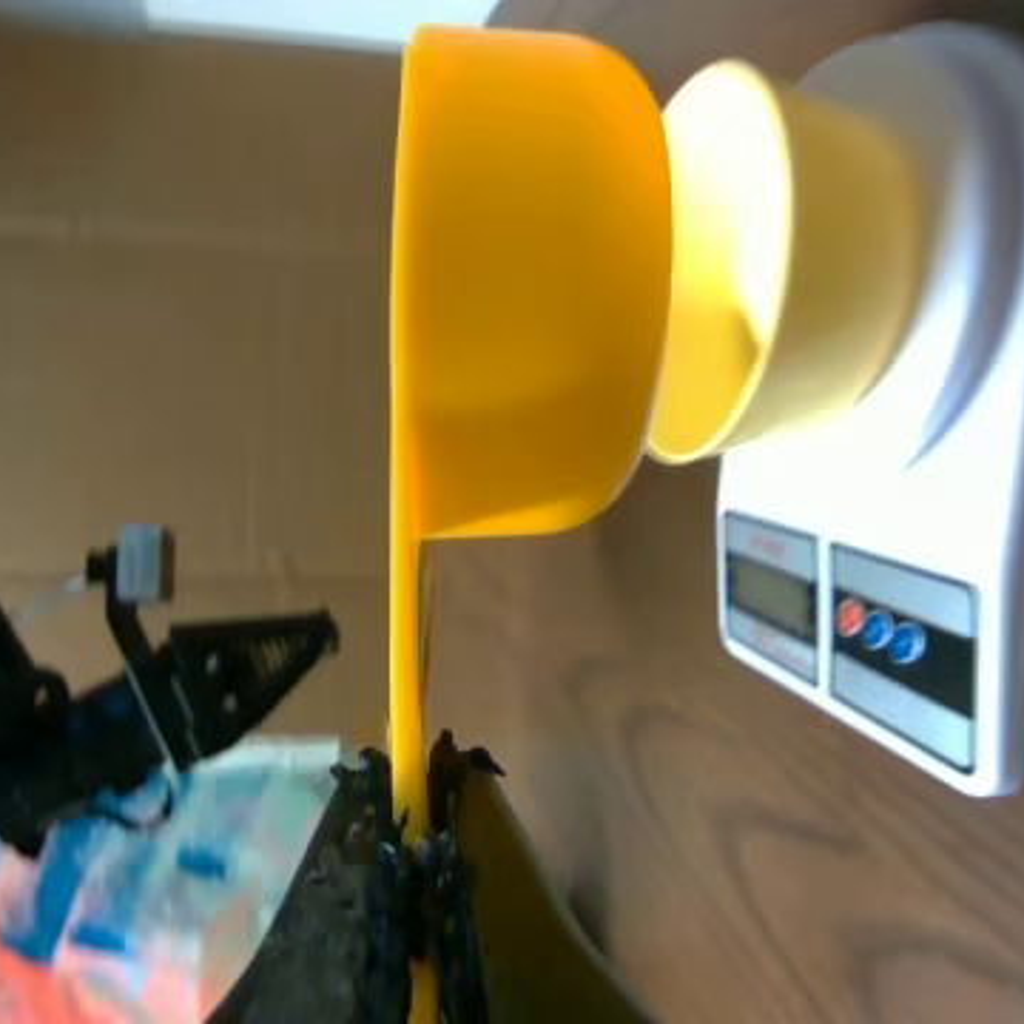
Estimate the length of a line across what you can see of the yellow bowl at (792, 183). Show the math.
Actual span ≈ 8.8 cm
Edge pixels: (779, 427), (796, 92)
Span in the image = √((796 - 779)² + (427 - 92)²) = 335 px
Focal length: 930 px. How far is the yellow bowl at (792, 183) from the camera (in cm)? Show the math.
Depth = focal length × actual span / span in the image = 930 × 8.8 / 335 = 24.4 cm
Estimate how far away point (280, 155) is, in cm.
103.4
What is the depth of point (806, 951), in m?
0.352
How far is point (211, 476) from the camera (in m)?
1.071
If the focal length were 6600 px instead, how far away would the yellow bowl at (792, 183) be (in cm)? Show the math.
Depth = focal length × actual span / span in the image = 6600 × 8.8 / 335 = 173.4 cm
